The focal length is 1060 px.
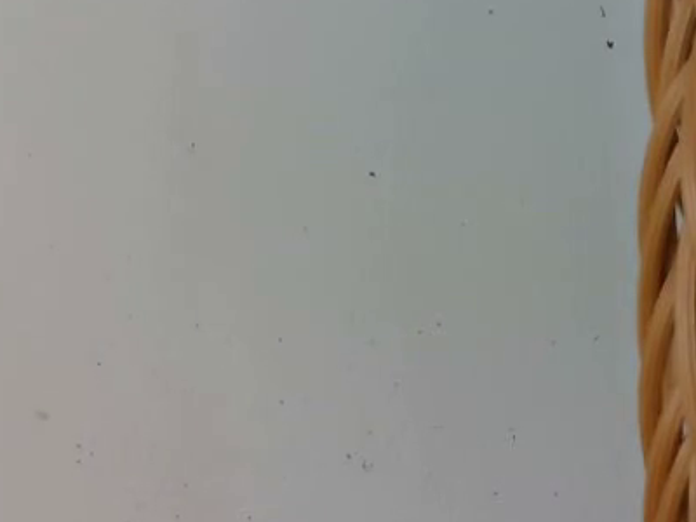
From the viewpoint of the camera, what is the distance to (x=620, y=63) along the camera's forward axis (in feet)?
1.127

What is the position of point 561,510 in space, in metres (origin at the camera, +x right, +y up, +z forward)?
(0.065, -0.076, 0.321)

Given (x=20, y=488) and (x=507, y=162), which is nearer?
(x=20, y=488)

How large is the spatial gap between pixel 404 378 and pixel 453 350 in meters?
0.018

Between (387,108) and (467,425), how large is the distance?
0.096m

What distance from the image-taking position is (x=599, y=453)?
0.328 metres

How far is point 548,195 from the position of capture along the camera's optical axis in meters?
0.330

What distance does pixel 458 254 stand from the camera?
0.316 m

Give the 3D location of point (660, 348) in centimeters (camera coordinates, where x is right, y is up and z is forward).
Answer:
(4.0, -1.1, 13.5)

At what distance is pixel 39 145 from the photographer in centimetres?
27.8

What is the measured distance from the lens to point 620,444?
33.0 cm

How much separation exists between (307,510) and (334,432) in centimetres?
2.2

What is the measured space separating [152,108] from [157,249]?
0.038 meters

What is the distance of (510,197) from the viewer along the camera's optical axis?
32.4 centimetres

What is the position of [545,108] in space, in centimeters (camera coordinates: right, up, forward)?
(6.2, 4.8, 33.2)

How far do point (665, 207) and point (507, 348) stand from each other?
19.1 centimetres

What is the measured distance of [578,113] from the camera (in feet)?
1.102

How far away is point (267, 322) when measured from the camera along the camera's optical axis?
295 mm

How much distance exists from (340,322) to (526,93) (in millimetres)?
95
